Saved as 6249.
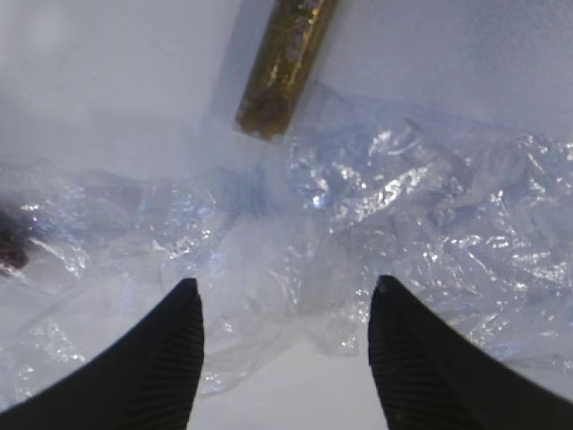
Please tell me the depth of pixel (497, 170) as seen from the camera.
About 5.3 in.
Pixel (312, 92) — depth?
About 4.8 in.
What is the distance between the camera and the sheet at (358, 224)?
About 5.6 in.
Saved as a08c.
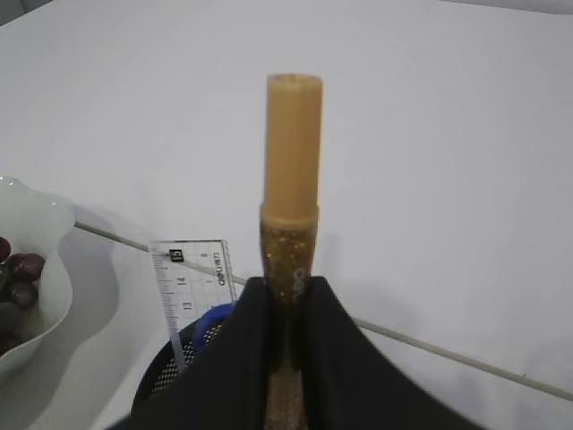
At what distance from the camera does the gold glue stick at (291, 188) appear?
About 3.8 in.
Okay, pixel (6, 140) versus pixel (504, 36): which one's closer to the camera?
Pixel (6, 140).
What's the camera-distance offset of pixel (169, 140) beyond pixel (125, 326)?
About 5.9 in.
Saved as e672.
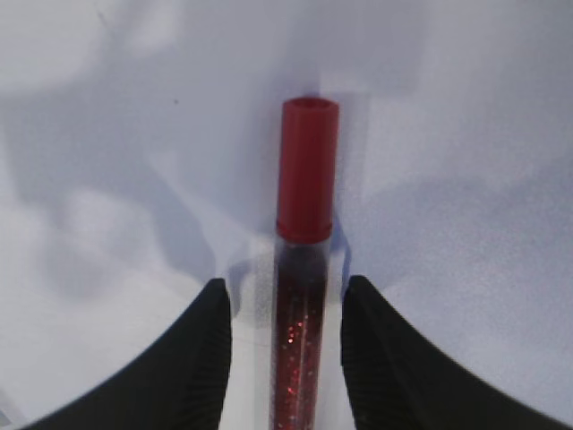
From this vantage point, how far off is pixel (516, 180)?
About 4.3 in.
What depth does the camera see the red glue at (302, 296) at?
About 4.3 in.
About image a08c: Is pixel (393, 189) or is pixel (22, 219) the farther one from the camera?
Pixel (393, 189).
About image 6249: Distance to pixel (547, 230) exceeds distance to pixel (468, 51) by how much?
About 1.0 in.
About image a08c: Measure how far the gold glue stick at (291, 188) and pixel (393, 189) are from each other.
About 11.7 in.
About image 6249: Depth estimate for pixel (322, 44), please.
About 4.6 in.
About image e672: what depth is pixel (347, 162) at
About 4.2 in.
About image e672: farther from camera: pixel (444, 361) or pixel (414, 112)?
Pixel (414, 112).
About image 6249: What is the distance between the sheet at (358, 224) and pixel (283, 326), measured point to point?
About 1.9 in.
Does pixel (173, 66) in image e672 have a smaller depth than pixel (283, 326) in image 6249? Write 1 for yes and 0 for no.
1
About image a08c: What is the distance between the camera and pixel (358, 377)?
About 2.9 in.
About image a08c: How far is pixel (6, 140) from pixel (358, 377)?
About 19.4 in.
